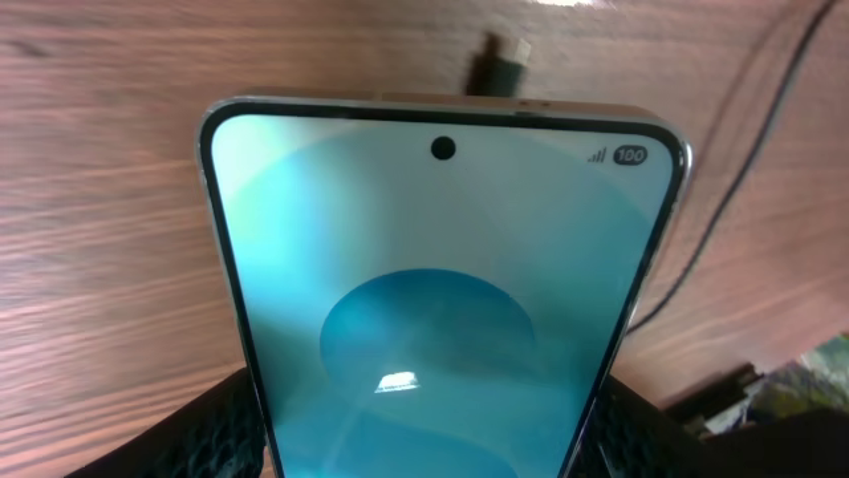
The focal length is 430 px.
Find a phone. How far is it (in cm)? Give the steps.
Location: (441, 223)
Edge pixels: (230, 285), (640, 285)
Size in the image = 640 − 230 = 410 px
Real size ≈ 7.0 cm
Distance from the camera = focal length × real size ÷ size in the image = 430 × 7.0 ÷ 410 = 7.3 cm
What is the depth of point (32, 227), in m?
0.102
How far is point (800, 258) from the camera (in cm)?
36.5
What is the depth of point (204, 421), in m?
0.071
